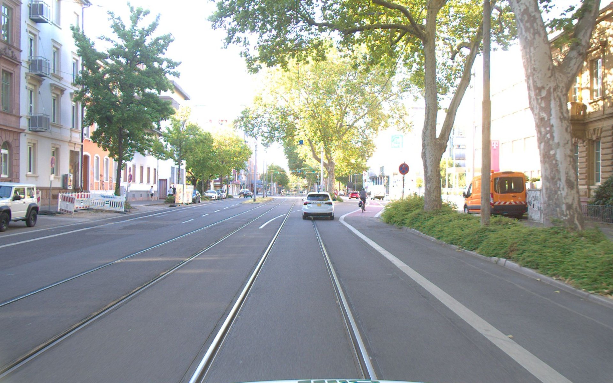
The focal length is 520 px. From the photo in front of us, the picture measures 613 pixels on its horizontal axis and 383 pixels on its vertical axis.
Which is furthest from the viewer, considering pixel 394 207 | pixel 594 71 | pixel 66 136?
pixel 66 136

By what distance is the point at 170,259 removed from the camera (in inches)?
437

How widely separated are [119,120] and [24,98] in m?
5.59

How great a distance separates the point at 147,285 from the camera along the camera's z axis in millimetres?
8268

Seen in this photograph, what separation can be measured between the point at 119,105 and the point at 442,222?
24.3 metres

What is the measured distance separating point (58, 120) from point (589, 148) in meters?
34.3

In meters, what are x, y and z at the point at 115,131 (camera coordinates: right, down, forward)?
(-13.22, -3.64, 34.80)

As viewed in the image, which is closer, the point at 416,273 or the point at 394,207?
the point at 416,273

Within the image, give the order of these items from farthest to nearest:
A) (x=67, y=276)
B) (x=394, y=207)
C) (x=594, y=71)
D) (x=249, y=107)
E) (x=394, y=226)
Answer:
(x=249, y=107)
(x=594, y=71)
(x=394, y=207)
(x=394, y=226)
(x=67, y=276)

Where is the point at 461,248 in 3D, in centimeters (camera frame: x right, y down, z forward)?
(409, 156, 1404)

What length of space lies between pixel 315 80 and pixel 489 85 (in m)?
45.8

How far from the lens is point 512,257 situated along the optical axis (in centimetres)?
1098

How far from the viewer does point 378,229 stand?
2103 cm

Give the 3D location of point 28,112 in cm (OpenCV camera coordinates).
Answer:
(-1780, -458, 3247)

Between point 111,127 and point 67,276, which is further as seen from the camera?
point 111,127

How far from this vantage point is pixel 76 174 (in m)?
40.2

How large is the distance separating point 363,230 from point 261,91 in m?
52.5

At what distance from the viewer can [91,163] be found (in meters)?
42.4

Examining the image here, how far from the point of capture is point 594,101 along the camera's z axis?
1084 inches

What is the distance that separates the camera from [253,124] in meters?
66.5

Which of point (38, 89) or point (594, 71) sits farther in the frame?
point (38, 89)

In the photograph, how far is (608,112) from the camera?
84.9ft

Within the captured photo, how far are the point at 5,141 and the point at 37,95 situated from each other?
5076mm
